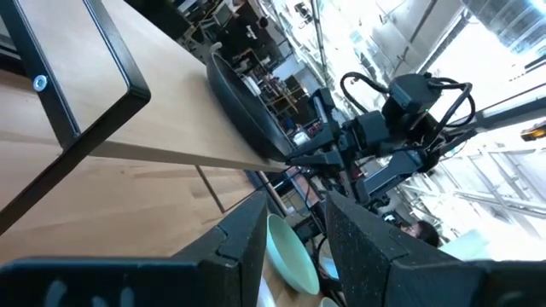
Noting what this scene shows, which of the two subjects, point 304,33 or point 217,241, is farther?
point 304,33

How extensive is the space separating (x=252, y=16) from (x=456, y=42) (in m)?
2.903

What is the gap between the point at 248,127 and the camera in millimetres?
349

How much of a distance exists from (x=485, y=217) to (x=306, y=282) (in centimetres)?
475.0

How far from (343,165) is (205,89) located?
223 mm

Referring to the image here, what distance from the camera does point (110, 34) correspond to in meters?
0.126

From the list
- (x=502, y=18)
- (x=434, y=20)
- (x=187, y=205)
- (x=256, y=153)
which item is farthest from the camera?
(x=434, y=20)

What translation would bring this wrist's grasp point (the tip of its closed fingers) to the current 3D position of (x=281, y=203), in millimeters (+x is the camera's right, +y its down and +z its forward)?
(12, 133, 775)

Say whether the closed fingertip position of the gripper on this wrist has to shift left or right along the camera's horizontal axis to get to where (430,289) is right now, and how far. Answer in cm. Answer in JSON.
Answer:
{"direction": "right", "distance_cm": 1.7}

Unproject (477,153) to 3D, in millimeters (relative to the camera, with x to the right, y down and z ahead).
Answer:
(2873, -28, 3882)

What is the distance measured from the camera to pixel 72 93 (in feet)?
0.408

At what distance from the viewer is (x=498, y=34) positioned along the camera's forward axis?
7.798 ft

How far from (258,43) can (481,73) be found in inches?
122.10

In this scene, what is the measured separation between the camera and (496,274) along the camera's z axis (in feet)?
0.118

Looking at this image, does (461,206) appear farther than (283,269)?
Yes

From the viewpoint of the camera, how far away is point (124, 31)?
244 mm

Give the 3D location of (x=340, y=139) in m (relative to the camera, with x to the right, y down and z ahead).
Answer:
(0.099, -0.025, 0.415)

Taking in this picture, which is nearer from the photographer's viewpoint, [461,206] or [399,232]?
[399,232]

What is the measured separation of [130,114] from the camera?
0.116m

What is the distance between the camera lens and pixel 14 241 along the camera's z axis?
20.7cm

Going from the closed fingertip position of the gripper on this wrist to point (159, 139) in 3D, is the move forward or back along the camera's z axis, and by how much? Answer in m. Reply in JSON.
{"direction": "forward", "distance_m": 0.070}

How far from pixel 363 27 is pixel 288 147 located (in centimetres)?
486.2

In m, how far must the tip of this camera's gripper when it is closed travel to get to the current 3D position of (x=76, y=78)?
0.120

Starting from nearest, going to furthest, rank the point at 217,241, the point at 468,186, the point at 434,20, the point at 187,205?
the point at 217,241
the point at 187,205
the point at 434,20
the point at 468,186

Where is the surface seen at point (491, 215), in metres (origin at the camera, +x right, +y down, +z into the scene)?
(3.257, 0.893, 4.101)

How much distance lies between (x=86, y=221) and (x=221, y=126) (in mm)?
164

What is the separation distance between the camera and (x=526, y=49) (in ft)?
7.495
